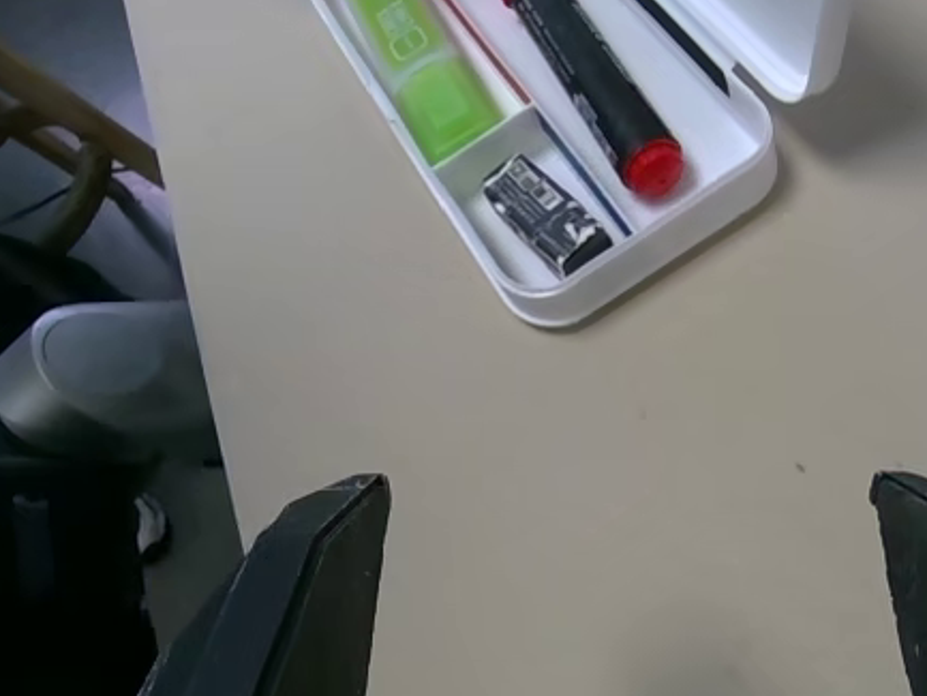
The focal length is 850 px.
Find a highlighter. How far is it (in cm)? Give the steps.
Pixel: (444, 103)
Edges: (377, 67), (444, 26)
Apparent size = sqrt((444 - 377)^2 + (67 - 26)^2) = 79 px
Physical size ≈ 2.6 cm
Distance from the camera = focal length * physical size / apparent size = 850 * 2.6 / 79 = 28.0 cm
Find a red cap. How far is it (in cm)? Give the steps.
Pixel: (654, 172)
Edges: (634, 191), (679, 145)
Apparent size = sqrt((679 - 634)^2 + (191 - 145)^2) = 64 px
Physical size ≈ 1.7 cm
Distance from the camera = focal length * physical size / apparent size = 850 * 1.7 / 64 = 22.6 cm
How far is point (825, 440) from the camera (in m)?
0.195
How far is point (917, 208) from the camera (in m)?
0.211
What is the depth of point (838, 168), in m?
0.222
